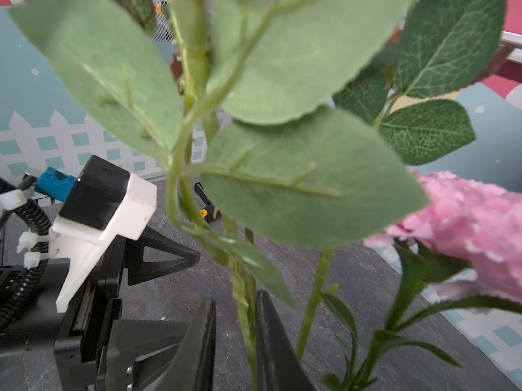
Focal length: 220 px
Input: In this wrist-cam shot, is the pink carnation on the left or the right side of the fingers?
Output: right
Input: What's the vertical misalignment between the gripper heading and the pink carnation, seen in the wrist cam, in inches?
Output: up by 1.9 in
